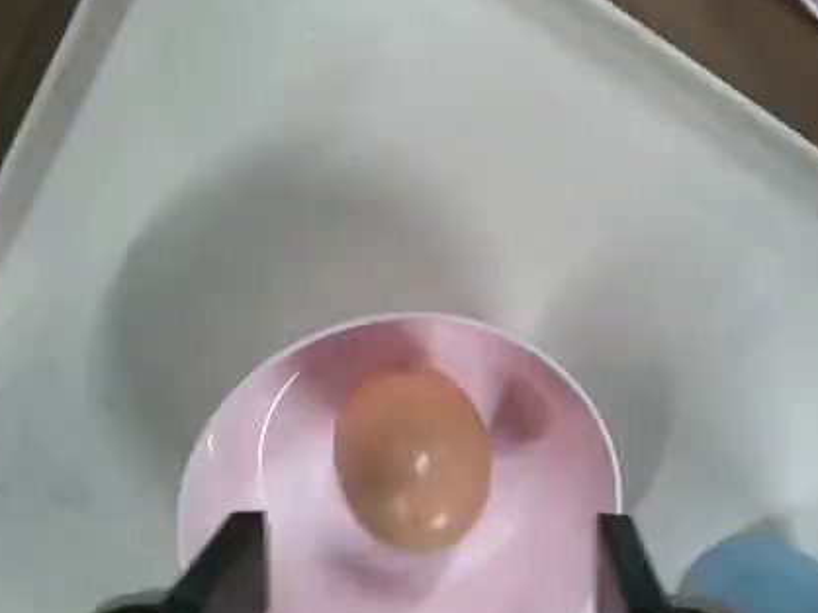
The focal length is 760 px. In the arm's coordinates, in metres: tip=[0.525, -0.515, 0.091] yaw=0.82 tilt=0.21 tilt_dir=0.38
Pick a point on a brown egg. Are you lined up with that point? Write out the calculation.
Brown egg: pixel (413, 455)
Spot straight below the gripper: (414, 467)
Error right in the image ≈ -0.001 m
Error up in the image ≈ 0.002 m
Image right, in the arm's axes = (cos(yaw), sin(yaw)) = (cos(0.82), sin(0.82)) = (0.682, 0.731)
Image up, in the arm's axes = (-sin(yaw), cos(yaw)) = (-0.731, 0.682)
Move = error right × image right + error up × image up = -0.001 × (0.682, 0.731) + 0.002 × (-0.731, 0.682) = (-0.002, 0.001) m
Goal = tip + move = (0.525, -0.515) + (-0.002, 0.001) = (0.523, -0.514) m
Length of the move = √((-0.002)² + 0.001²) = 0.002 m
Lined up (within 0.02 m)? 0.002 < 0.02, so yes
